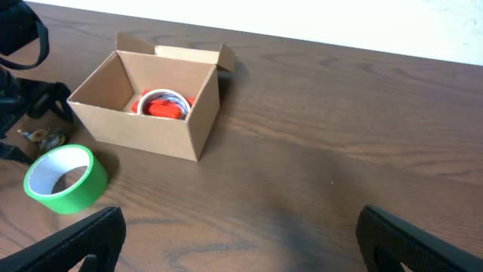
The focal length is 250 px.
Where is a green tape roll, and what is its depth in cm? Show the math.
Pixel: (71, 156)
Opposite edges: (45, 154), (85, 207)
Span in the image = √((85 - 45)² + (207 - 154)²) = 66 px
Real span ≈ 9.8 cm
Distance from the camera = focal length · real span / span in the image = 250 · 9.8 / 66 = 37.1 cm
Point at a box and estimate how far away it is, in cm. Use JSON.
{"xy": [145, 65], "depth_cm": 43.4}
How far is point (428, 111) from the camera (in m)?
0.474
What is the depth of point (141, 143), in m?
0.389
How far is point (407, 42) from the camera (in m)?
0.579
